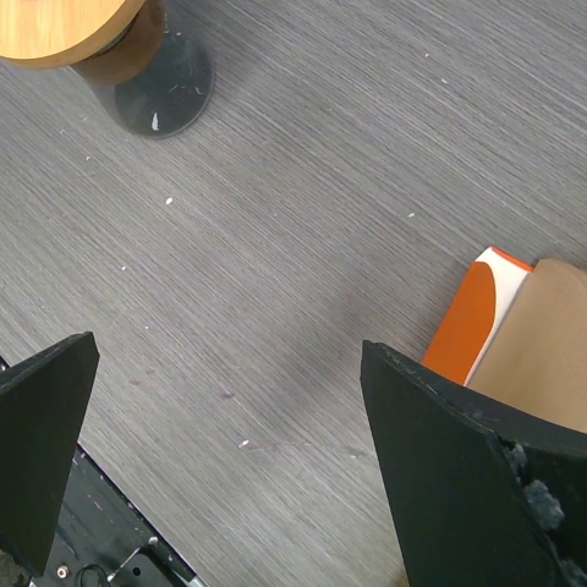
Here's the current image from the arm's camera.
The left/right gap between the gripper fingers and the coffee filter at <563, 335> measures 16.0 cm to the right.
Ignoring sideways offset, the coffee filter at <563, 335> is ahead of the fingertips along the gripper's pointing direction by 4.9 cm.
